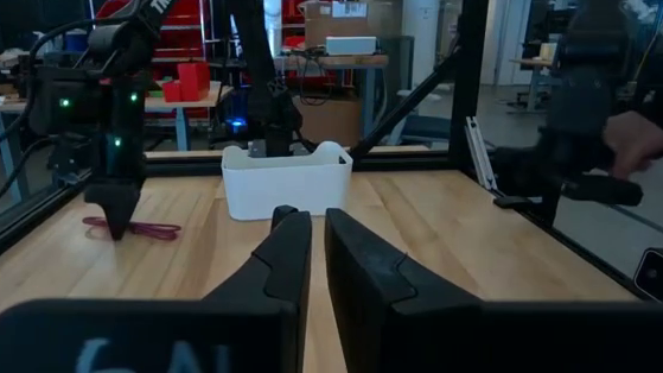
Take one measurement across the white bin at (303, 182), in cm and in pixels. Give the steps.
Physical size ≈ 18.2 cm
Opposite edges: (224, 184), (349, 178)
Size in the image = √((349 - 224)² + (184 - 178)²) = 125 px
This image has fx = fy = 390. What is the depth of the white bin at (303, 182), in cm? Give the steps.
Distance = focal length · physical size / size in the image = 390 · 18.2 / 125 = 56.8 cm
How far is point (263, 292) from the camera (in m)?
0.061
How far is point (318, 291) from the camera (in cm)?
40.9
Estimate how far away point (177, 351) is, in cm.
3.5
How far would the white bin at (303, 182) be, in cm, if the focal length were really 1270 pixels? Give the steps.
Distance = focal length · physical size / size in the image = 1270 · 18.2 / 125 = 184.9 cm
